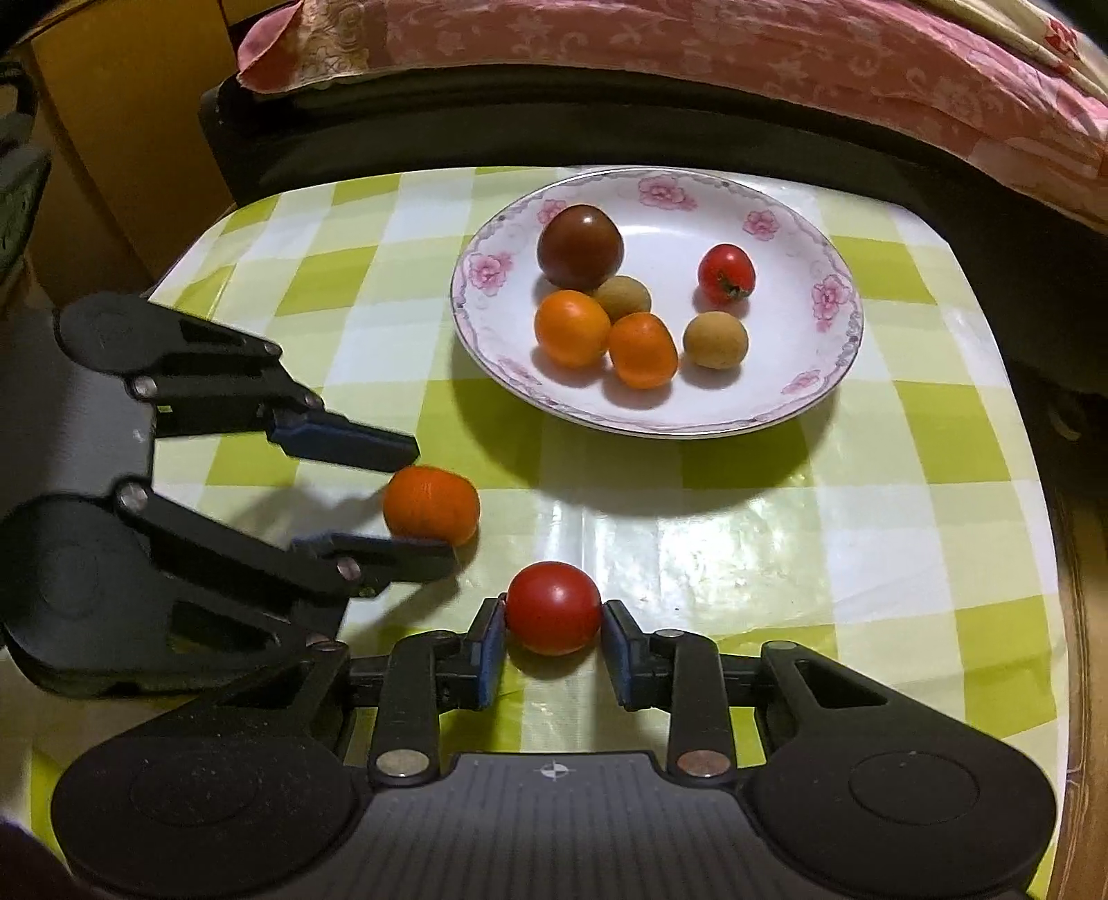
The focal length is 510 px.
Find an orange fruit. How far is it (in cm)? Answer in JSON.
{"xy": [430, 505], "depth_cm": 16.6}
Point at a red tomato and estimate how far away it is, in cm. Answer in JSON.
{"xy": [552, 608], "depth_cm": 13.6}
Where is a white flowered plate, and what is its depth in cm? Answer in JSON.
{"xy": [831, 345], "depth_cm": 18.3}
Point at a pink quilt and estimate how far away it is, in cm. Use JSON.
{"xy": [692, 62], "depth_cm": 22.5}
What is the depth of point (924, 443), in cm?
18.5
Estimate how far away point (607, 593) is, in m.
0.175
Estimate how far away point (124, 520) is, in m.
0.084
